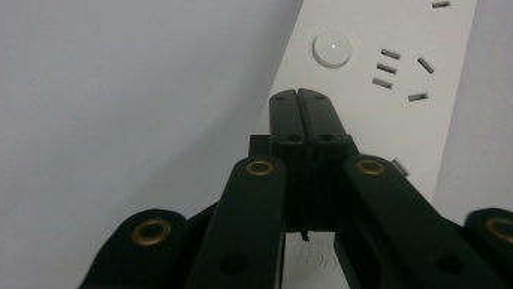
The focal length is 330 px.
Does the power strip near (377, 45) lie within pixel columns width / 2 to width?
yes

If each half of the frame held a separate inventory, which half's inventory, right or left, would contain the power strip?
right

